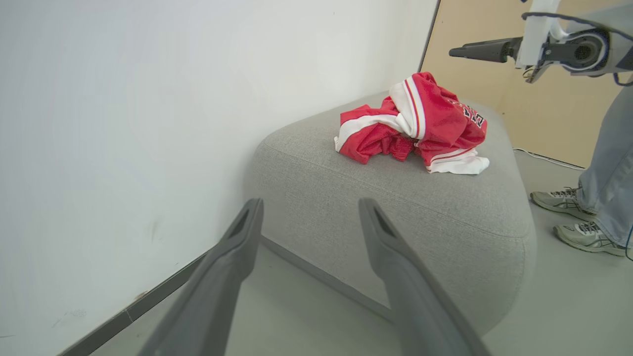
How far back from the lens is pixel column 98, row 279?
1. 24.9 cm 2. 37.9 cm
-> 2
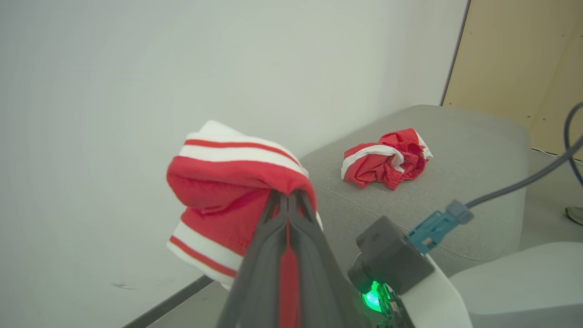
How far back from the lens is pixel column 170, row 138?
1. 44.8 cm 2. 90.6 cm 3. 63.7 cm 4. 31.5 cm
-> 1
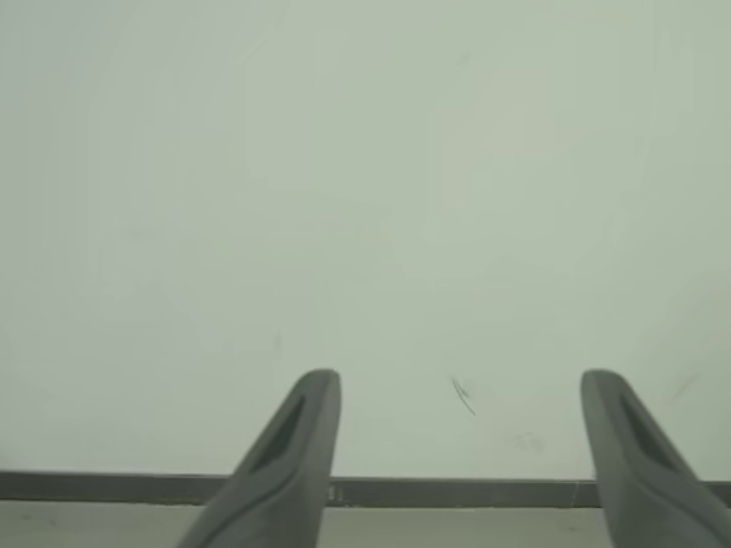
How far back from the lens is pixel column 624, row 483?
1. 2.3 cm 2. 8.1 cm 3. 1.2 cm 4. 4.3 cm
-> 2
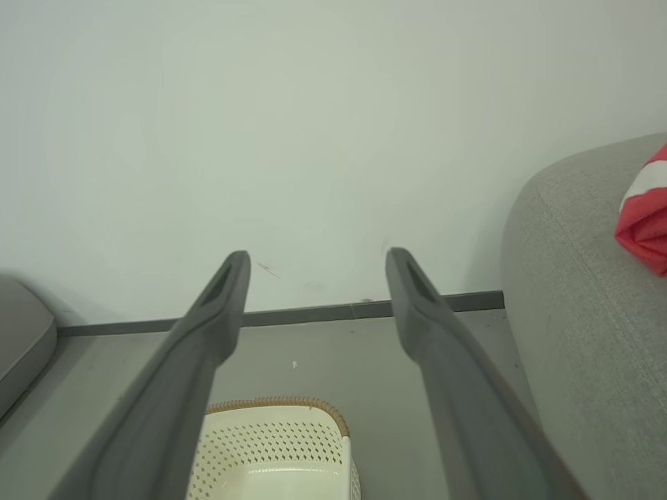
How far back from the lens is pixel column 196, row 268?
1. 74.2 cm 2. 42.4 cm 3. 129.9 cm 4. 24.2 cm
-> 1
